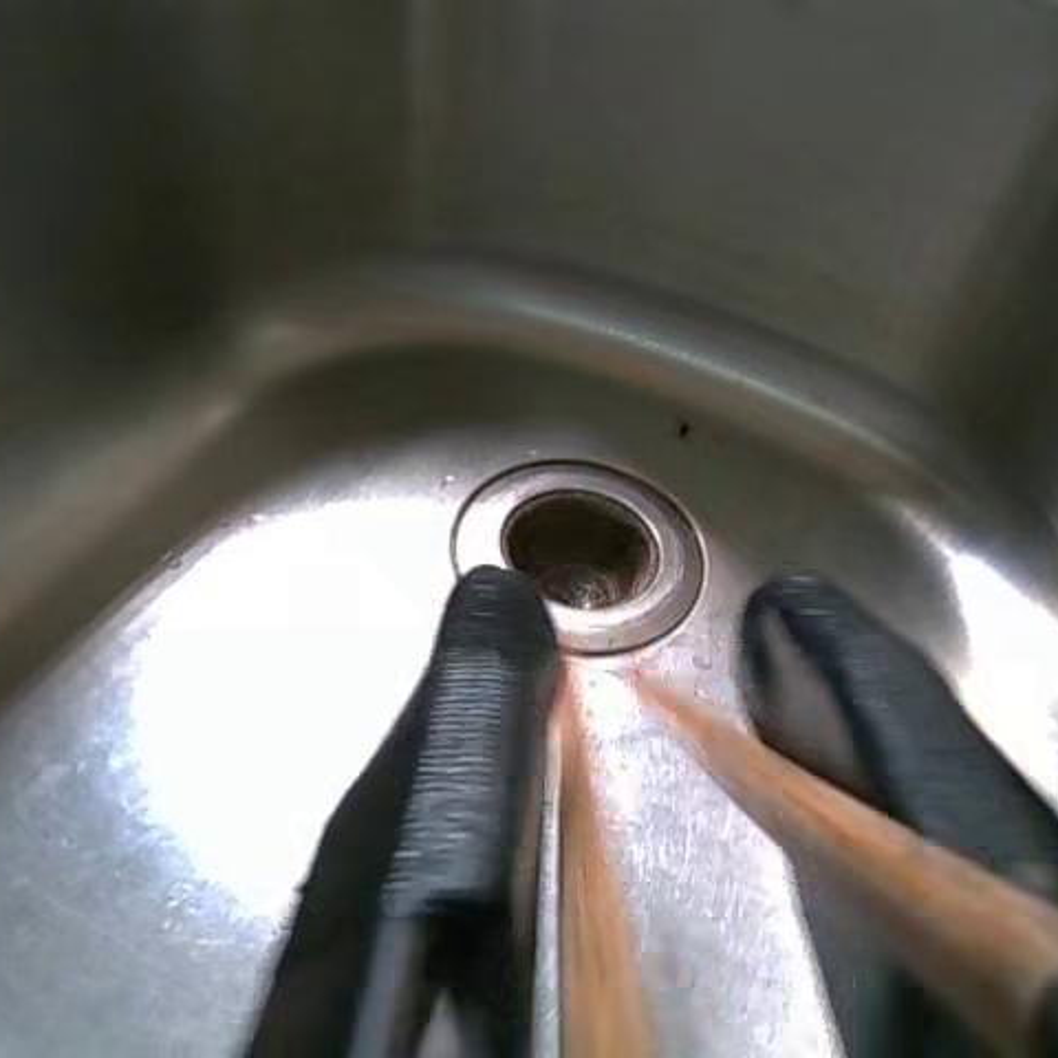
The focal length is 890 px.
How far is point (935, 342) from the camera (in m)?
0.37
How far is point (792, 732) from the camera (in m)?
0.09
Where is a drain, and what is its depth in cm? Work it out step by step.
Pixel: (578, 547)
Edges: (491, 481), (682, 620)
Size in the image = √((682 − 491)² + (620 − 481)²) = 236 px
Physical size ≈ 10.1 cm
Distance from the camera = focal length × physical size ÷ size in the image = 890 × 10.1 ÷ 236 = 38.1 cm
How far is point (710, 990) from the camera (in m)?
0.27
